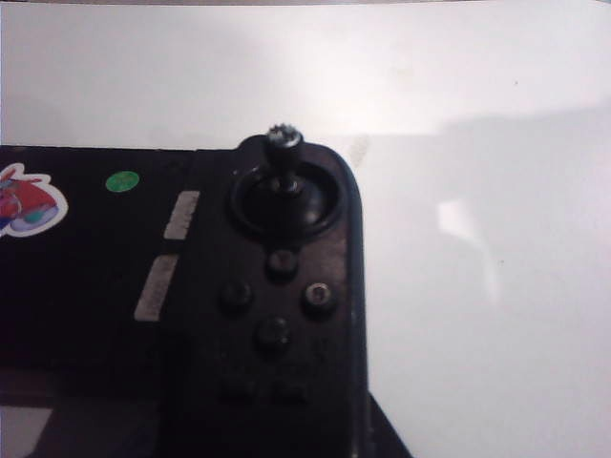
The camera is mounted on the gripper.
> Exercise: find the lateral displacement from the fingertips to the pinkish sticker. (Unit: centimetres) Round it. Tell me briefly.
Roughly 8 centimetres left for the pinkish sticker.
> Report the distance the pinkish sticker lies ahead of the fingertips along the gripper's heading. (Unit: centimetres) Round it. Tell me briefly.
5 centimetres.
